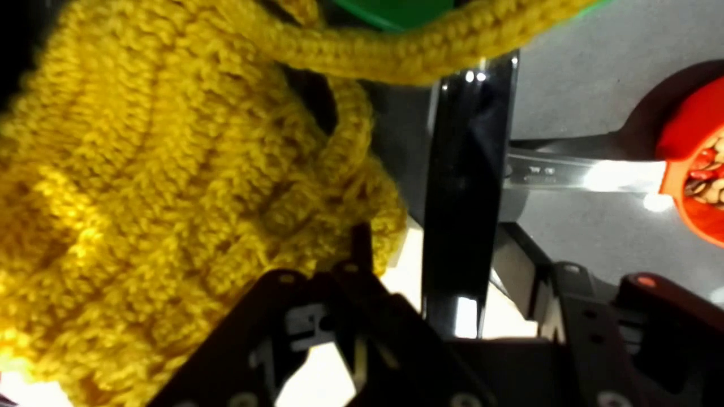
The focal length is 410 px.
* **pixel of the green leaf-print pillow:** not in frame
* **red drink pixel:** no red drink in view
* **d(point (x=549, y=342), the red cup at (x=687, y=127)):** 11.3 centimeters
